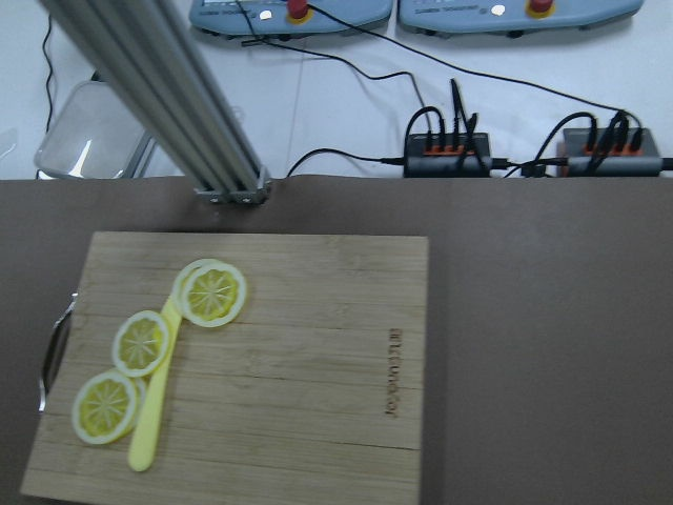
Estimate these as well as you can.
Looking at this photo, is pixel (117, 140) farther from the camera than the wooden cutting board @ (315, 368)?
=> Yes
Range to the yellow stick @ (151, 416) in millimetres?
=> 403 mm
Say whether pixel (366, 36) is located less than 470 mm from the camera that shot this.
=> No
